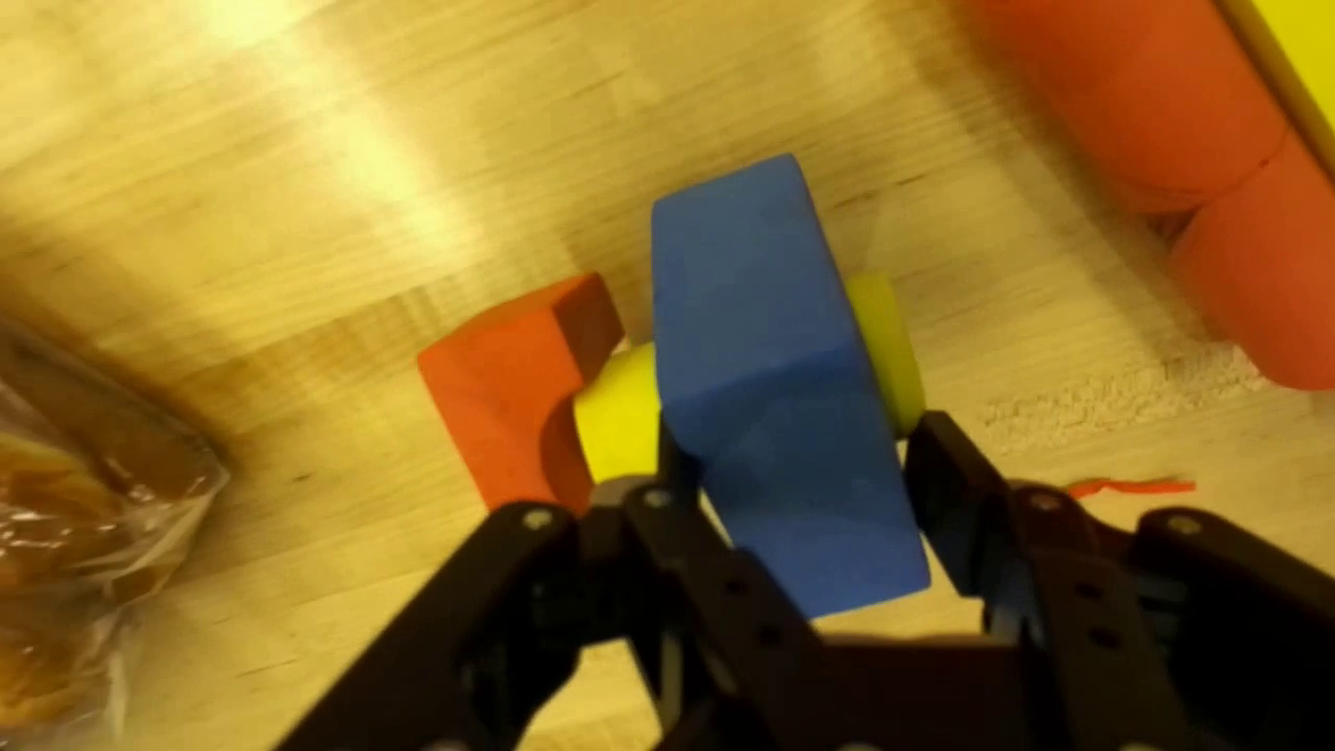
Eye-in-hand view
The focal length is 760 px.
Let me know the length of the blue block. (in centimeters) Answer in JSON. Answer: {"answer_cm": 10.7}
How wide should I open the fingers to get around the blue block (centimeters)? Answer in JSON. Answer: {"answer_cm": 3.8}
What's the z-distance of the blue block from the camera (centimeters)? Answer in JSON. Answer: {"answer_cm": 13.7}
